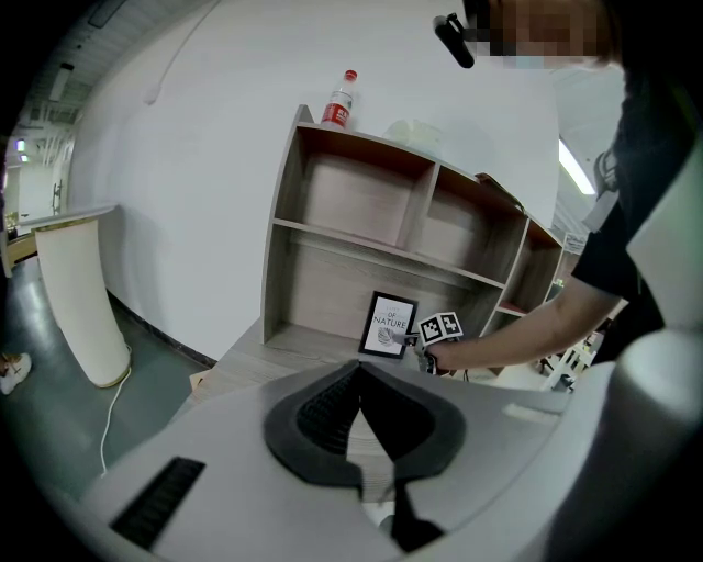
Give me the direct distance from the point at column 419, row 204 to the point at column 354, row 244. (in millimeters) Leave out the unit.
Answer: 199
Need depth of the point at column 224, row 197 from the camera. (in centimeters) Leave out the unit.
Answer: 41.3
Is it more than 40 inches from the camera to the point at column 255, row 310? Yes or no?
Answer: no
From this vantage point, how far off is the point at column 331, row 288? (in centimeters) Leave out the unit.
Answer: 51.4
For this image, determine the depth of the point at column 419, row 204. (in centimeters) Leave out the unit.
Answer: 35.2
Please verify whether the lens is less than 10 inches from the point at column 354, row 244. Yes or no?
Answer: no
